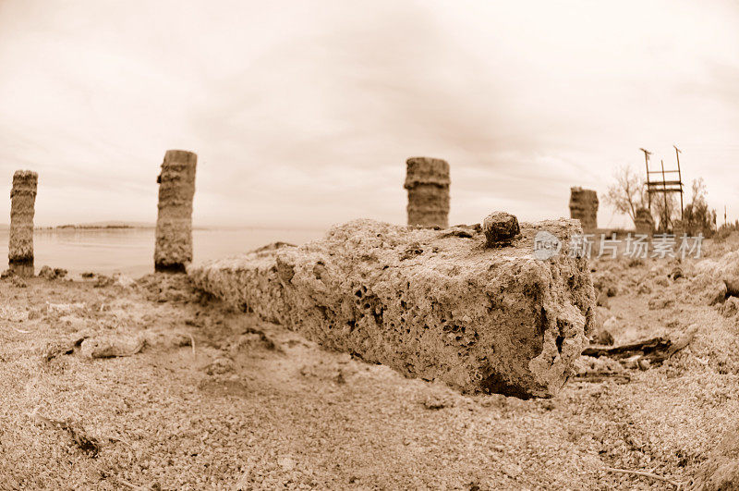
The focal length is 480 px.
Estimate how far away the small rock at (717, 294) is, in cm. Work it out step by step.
Edge pixels: (708, 304), (727, 286)
True size ≈ 28.2 cm
Size in the image = √((727 - 708)² + (304 - 286)²) = 26 px
Distance from the camera = focal length · true size / size in the image = 480 · 28.2 / 26 = 520.6 cm
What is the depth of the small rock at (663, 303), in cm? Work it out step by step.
Edge pixels: (648, 304), (674, 302)
True size ≈ 31.9 cm
Size in the image = √((674 - 648)² + (304 - 302)²) = 26 px
Distance from the camera = focal length · true size / size in the image = 480 · 31.9 / 26 = 588.9 cm
